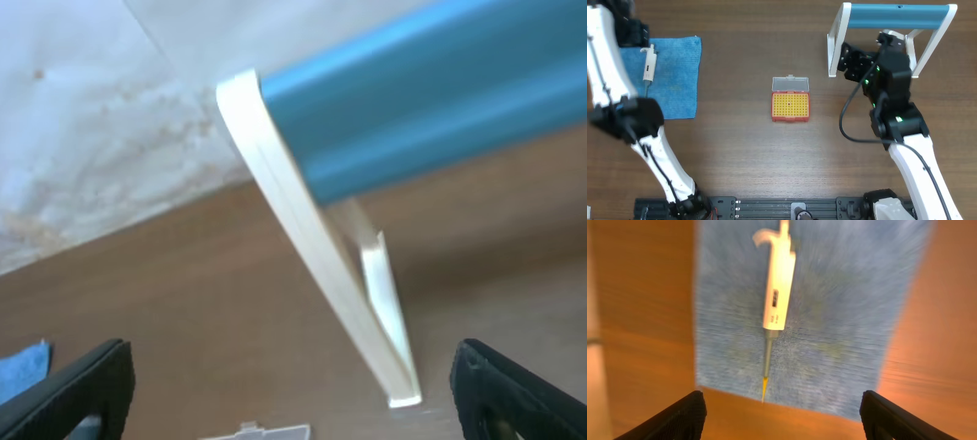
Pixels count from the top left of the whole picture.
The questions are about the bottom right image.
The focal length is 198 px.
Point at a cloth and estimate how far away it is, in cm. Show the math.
Pixel: (849, 312)
Opposite edges: (695, 320), (895, 320)
Span in the image = 895 - 695 = 200 px
True span ~ 29.5 cm
Depth = focal length * true span / span in the image = 198 * 29.5 / 200 = 29.2 cm
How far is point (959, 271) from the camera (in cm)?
24.5
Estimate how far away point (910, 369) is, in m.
0.284
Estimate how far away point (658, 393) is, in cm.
36.1
